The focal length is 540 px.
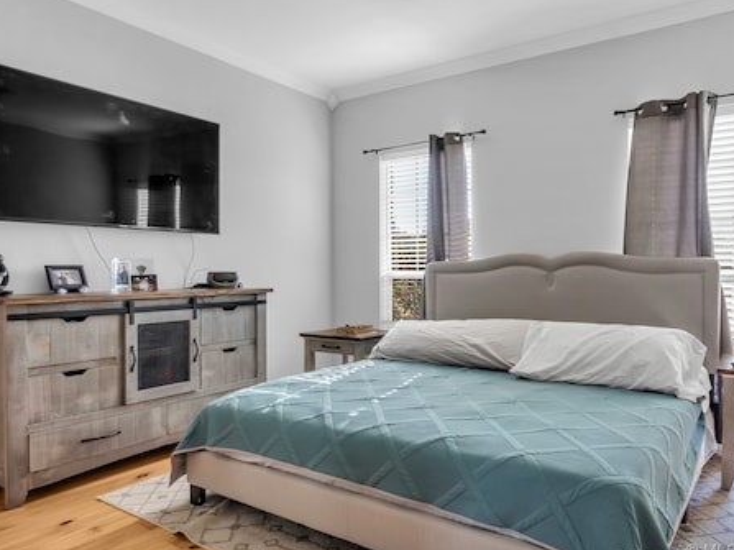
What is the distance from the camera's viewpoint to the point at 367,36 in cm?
386

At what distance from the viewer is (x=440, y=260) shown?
4.27m

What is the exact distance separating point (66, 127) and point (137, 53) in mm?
766

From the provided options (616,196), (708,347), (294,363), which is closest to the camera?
(708,347)

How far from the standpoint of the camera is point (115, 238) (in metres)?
3.57

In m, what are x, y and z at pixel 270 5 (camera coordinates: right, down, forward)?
(-0.60, -1.71, 3.45)

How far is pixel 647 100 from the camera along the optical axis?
3383 millimetres

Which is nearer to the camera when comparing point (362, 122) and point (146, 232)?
point (146, 232)

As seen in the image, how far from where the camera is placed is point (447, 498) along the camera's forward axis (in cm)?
170

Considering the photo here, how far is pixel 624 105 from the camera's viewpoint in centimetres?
350

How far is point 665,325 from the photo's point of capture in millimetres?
3038

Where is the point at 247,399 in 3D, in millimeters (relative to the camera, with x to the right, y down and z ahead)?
(-533, 563, 2472)

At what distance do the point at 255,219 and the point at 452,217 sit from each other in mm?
1610

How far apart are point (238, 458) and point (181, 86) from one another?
276 centimetres

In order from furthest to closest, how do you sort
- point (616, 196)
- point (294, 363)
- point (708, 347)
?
point (294, 363) → point (616, 196) → point (708, 347)

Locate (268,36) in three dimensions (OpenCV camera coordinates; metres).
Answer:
(-0.70, -1.71, 3.91)

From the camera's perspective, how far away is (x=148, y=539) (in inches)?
92.0

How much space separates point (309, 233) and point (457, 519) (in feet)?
11.7

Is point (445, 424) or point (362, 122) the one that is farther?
point (362, 122)

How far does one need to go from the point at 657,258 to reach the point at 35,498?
3649 millimetres

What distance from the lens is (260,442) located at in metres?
2.27

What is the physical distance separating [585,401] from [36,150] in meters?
3.18

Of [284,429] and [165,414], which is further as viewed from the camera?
[165,414]
